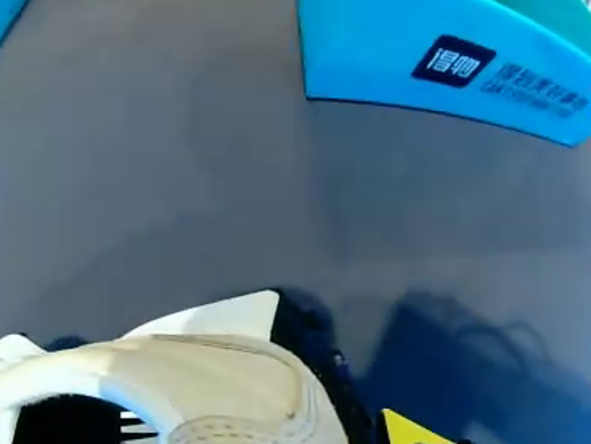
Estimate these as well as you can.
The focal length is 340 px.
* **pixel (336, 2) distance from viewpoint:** 19.0 cm
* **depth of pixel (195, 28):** 29.6 cm
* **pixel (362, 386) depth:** 21.4 cm
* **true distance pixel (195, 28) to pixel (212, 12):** 3.2 cm
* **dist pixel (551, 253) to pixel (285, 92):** 30.7 cm
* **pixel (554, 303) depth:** 26.1 cm
